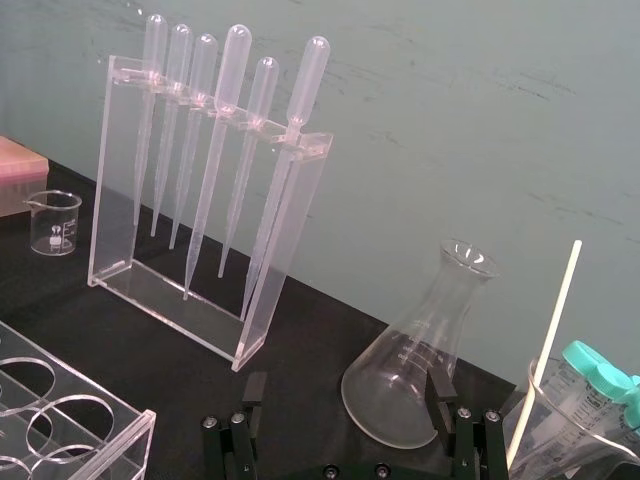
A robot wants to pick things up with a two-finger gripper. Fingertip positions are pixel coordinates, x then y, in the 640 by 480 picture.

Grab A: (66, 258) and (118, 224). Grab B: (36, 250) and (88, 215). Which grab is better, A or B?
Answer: B

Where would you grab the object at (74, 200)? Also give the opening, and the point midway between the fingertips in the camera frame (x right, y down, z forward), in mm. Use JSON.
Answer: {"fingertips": [[11, 227], [92, 229]], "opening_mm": 62, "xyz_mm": [-249, -16, 359]}

